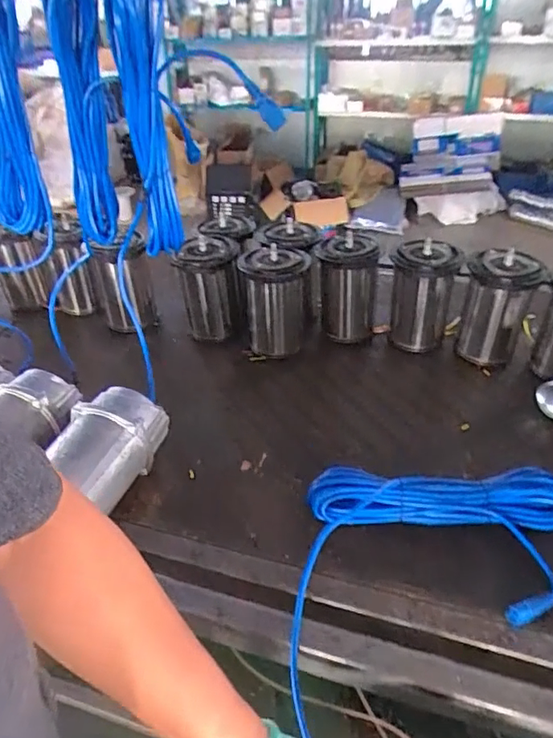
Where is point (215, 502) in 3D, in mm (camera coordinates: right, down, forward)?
(-94, 208, 796)

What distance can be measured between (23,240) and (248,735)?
1.154m

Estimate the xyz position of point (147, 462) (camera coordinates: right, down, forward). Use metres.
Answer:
(-0.201, 0.146, 0.797)

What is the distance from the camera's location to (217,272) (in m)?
1.045

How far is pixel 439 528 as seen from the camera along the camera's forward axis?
733 mm

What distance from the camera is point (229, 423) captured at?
0.958m

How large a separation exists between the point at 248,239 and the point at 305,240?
0.455 ft

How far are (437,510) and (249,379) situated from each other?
0.475 m

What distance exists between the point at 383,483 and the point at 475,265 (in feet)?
1.592

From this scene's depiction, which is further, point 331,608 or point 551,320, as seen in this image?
point 551,320

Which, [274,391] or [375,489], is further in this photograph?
[274,391]

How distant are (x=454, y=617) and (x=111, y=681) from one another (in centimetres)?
42.9

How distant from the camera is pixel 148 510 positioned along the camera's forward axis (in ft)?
2.582

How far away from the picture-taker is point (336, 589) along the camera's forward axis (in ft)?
2.167

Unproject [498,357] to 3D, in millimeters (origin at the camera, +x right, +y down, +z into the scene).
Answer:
(456, -24, 1049)

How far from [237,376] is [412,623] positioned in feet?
1.978

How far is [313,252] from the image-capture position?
3.509ft

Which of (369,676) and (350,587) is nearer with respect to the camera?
(369,676)

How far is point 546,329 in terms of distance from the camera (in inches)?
39.56

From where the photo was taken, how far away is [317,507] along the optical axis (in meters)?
0.744

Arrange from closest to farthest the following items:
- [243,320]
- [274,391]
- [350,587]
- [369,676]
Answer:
[369,676], [350,587], [274,391], [243,320]

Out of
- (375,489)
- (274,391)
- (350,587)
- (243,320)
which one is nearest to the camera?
(350,587)

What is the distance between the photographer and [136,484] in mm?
829
